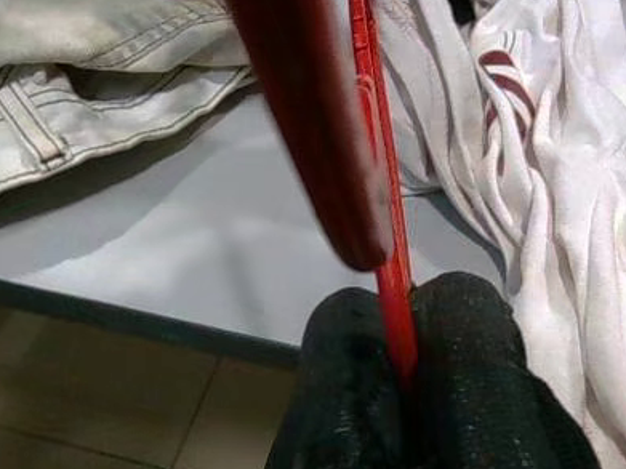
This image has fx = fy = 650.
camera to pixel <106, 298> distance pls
I'd estimate 24.3 cm.

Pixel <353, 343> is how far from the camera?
Maybe 7.3 cm.

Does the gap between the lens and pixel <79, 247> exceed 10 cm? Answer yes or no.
yes

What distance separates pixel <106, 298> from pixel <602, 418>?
Just about 17.8 cm.

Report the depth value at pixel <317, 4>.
It's about 5.0 cm away.

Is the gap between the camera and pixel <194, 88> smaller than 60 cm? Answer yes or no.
yes

